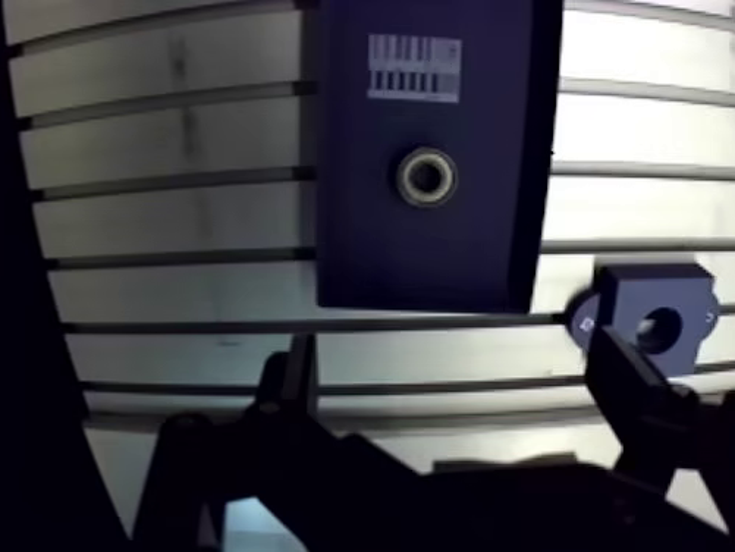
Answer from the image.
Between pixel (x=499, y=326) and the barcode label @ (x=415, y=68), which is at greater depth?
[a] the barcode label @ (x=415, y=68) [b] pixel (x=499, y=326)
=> [b]
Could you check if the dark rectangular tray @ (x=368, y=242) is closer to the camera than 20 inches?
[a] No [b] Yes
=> [b]
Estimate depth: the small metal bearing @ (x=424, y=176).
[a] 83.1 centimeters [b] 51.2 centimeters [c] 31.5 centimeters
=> [c]
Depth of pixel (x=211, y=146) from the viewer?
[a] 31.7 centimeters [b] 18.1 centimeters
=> [a]
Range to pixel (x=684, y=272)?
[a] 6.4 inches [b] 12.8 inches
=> [b]
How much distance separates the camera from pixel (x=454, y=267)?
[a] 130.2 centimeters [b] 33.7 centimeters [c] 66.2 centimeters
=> [b]
